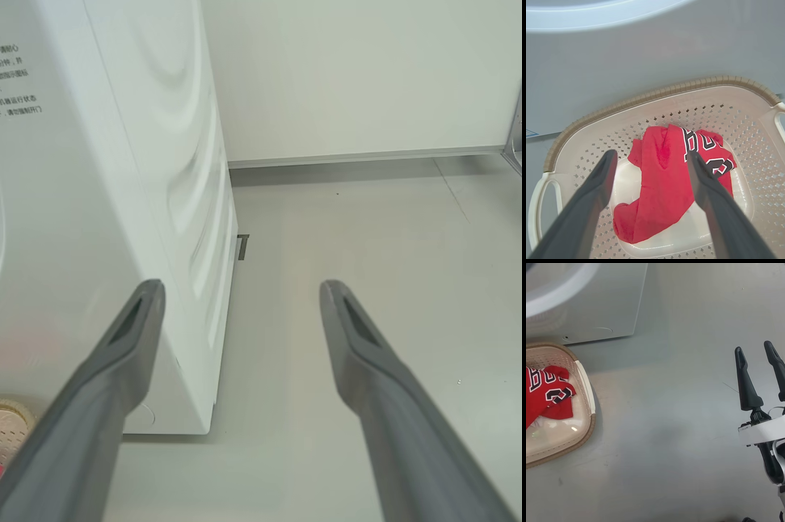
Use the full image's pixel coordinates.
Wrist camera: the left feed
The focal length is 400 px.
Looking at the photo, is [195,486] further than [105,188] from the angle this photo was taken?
Yes

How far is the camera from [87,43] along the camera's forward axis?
221 millimetres

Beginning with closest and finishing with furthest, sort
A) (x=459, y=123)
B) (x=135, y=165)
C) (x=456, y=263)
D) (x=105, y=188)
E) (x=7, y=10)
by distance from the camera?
(x=7, y=10), (x=105, y=188), (x=135, y=165), (x=456, y=263), (x=459, y=123)

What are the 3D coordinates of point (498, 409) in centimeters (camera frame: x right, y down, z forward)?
(27.3, 17.2, 47.2)

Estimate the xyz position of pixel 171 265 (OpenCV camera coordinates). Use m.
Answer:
(-0.083, 0.003, 0.350)

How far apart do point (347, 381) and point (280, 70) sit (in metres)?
0.735

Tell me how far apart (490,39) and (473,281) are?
0.397 meters

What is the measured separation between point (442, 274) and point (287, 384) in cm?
31.6

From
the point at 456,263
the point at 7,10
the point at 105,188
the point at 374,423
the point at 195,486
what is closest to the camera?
the point at 374,423

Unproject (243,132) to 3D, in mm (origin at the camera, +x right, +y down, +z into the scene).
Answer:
(-41, -253, 802)

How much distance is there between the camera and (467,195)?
812 millimetres

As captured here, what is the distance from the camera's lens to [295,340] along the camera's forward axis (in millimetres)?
575

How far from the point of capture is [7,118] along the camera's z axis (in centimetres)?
20.9

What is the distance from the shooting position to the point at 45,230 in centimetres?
25.3

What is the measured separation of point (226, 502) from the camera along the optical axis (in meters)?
0.409

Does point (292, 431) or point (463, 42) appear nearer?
point (292, 431)

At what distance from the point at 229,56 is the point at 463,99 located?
16.65 inches

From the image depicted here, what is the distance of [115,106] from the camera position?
0.836 ft

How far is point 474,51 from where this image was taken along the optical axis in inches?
27.71

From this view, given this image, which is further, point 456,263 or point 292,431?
point 456,263

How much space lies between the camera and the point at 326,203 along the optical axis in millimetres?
843

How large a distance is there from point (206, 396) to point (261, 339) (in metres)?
0.159

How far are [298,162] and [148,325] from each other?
79.2 cm
